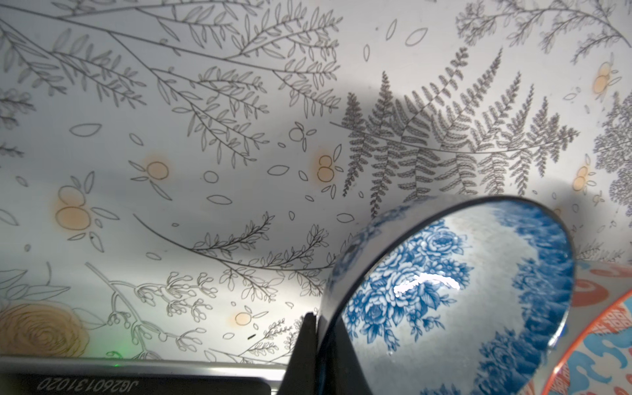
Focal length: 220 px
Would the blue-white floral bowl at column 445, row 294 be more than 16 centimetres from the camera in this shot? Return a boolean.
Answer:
False
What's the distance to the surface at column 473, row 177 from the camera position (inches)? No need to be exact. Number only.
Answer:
5
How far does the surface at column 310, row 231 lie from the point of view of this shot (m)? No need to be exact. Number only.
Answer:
0.13
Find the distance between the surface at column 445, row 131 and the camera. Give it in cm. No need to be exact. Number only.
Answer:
12
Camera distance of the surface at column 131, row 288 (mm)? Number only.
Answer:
115
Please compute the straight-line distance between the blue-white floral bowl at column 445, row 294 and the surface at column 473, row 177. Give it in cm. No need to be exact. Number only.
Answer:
7
